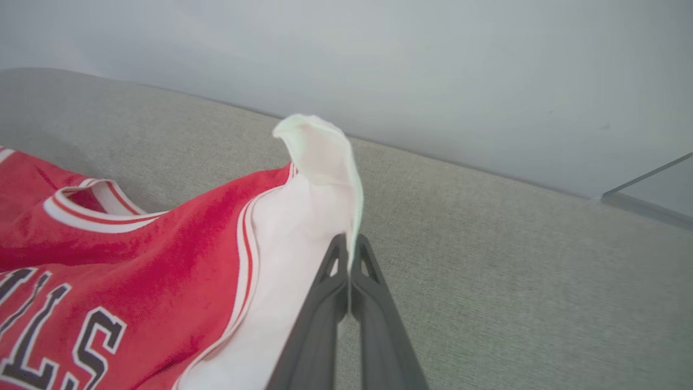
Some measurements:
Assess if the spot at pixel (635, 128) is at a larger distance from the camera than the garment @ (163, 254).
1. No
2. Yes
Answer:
2
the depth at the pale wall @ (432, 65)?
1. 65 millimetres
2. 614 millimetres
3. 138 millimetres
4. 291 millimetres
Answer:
4
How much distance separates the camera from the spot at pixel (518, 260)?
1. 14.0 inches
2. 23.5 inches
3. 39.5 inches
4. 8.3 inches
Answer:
4
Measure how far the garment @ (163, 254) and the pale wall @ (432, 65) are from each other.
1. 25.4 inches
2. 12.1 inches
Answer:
2
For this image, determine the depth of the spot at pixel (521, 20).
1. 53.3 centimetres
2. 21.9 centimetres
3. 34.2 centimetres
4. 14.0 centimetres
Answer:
2
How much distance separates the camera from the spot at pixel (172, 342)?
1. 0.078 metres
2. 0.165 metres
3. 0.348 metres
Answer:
2
